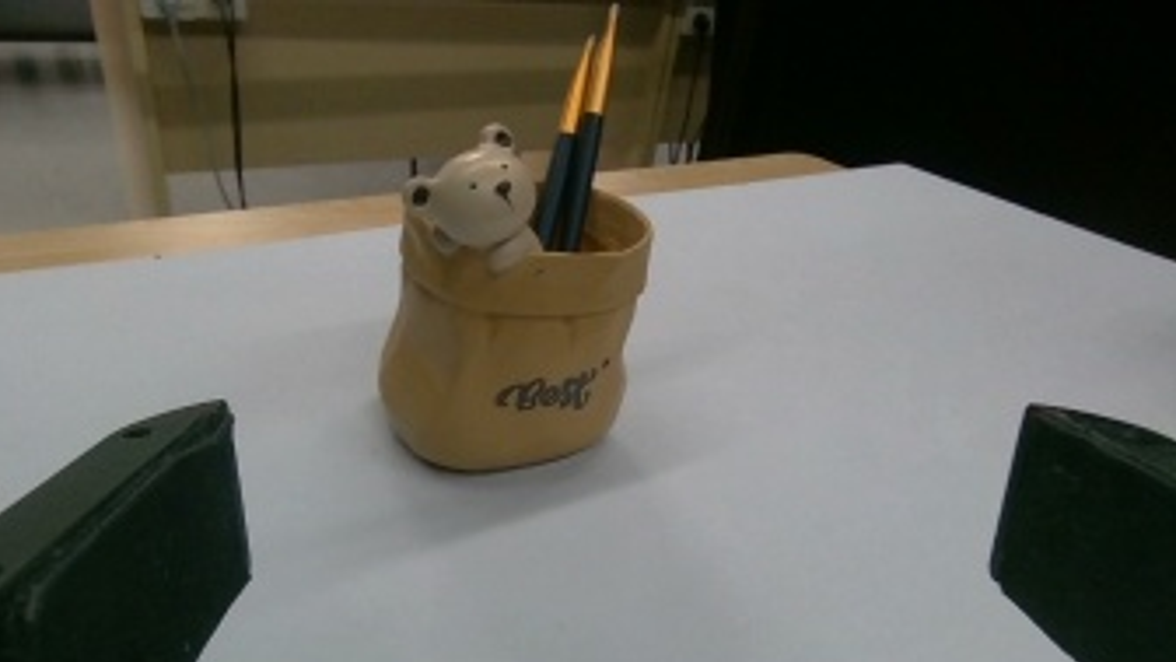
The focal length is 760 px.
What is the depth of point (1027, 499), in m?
0.089
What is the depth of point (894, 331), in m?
0.377
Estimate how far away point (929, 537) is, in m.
0.250
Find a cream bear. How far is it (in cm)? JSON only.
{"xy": [474, 201], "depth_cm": 19.3}
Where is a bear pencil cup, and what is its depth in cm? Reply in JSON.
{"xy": [498, 362], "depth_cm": 22.5}
